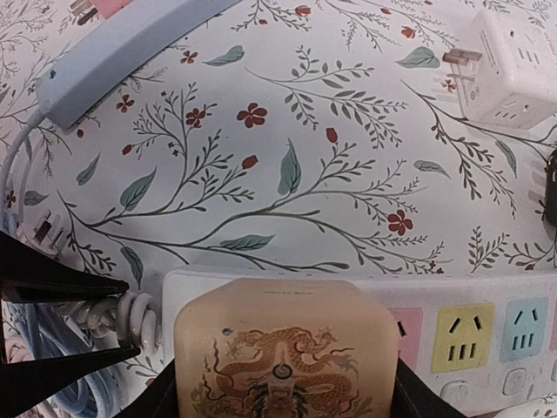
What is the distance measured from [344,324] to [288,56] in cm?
16.9

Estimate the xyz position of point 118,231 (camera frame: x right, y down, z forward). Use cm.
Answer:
(-10.0, 1.5, 16.5)

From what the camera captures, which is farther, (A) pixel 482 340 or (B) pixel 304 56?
(B) pixel 304 56

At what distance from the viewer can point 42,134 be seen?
0.183 m

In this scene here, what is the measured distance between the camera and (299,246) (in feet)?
0.515

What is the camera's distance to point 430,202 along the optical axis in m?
0.156

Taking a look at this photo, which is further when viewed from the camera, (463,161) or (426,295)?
(463,161)

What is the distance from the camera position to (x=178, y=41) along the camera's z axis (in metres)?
0.184

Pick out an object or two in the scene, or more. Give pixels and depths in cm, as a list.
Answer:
- plug (43, 232): 16.3 cm

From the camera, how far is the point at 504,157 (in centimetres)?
15.6

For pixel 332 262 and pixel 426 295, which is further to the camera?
pixel 332 262

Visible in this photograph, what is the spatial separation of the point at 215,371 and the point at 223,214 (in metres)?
0.107

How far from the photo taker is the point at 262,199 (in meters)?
0.162

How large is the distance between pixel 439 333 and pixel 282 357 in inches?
3.52

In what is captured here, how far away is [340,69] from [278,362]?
0.557 feet

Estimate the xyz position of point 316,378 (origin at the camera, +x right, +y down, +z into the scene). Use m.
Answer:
(0.008, 0.040, 0.061)

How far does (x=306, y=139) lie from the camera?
16.6 centimetres

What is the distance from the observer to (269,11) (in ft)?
0.602
